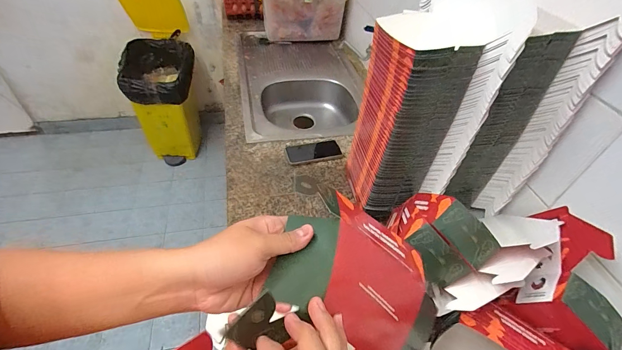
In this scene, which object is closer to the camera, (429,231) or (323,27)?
(429,231)

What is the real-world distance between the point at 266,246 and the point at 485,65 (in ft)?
1.51

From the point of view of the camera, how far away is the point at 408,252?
0.43 meters

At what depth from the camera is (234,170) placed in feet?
2.92

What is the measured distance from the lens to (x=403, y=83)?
53.0cm

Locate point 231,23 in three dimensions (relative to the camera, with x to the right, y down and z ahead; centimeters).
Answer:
(-42.2, -80.9, 167.2)

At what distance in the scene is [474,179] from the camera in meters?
0.69

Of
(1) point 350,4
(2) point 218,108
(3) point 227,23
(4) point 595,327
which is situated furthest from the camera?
(2) point 218,108

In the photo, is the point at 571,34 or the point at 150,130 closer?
the point at 571,34

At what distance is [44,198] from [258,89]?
1.48m

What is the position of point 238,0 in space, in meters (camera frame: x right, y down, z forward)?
(-0.364, -0.877, 1.578)

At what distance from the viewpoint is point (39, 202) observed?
1.76 meters

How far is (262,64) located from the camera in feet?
4.64

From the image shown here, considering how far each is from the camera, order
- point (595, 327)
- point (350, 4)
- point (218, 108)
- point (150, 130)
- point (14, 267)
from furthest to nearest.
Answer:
point (218, 108) → point (150, 130) → point (350, 4) → point (595, 327) → point (14, 267)

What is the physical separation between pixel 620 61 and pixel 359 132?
1.493 feet

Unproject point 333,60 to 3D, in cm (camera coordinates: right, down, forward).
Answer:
(10.4, -53.0, 144.6)

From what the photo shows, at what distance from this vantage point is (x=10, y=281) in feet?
1.00

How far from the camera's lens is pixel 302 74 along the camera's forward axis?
1.31 metres

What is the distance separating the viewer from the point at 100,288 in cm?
29.8

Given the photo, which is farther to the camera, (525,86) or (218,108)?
(218,108)

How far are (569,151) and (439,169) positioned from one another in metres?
0.22

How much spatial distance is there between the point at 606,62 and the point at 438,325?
48.4cm

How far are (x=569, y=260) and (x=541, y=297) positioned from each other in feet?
0.25
